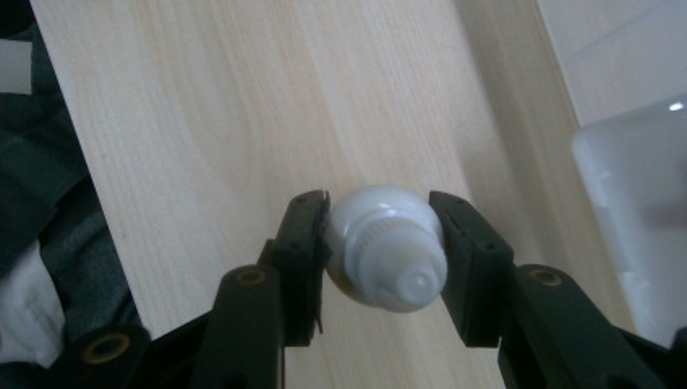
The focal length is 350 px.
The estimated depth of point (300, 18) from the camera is 15.4 cm.
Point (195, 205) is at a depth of 15.6 cm.
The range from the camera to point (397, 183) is 15.6 cm.
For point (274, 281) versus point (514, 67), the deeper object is point (514, 67).
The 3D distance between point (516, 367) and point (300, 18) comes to 14.9 cm.
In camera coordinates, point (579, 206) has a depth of 15.8 cm.
